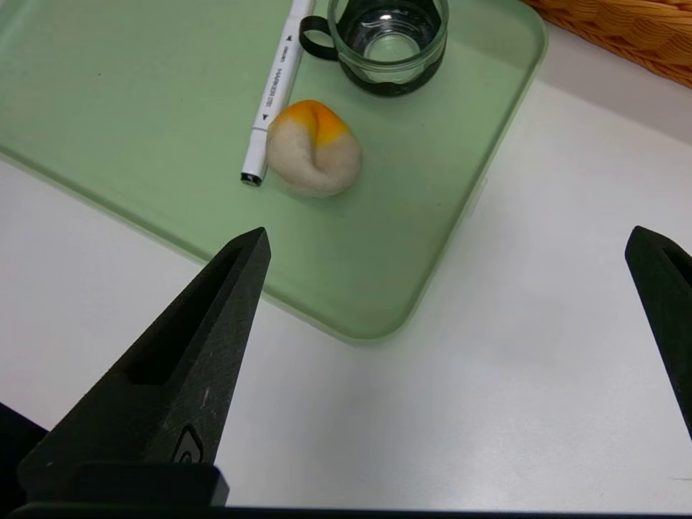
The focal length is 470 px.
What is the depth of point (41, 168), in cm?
33.4
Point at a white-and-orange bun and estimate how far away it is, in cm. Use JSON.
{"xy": [313, 148], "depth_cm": 29.2}
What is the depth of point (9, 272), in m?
0.322
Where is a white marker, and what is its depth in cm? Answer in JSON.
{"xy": [278, 85], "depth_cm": 32.8}
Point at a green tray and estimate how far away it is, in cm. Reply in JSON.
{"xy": [102, 89], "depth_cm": 34.4}
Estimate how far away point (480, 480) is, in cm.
29.0
